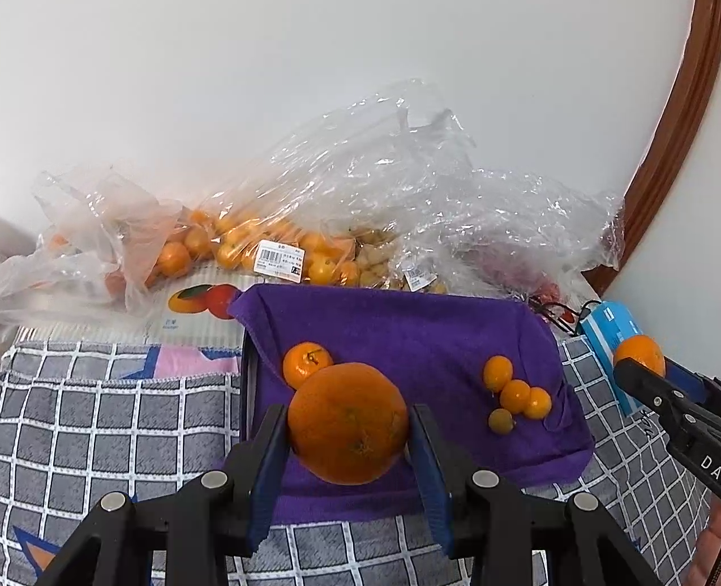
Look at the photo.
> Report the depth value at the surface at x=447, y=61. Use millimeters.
342 millimeters
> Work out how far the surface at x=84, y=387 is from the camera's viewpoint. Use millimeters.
230 millimeters
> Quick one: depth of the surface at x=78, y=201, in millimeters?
191 millimeters
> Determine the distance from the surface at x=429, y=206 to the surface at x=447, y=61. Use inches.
7.4 inches
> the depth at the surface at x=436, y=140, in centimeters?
38.7 centimeters
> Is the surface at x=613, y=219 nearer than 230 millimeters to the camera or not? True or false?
false
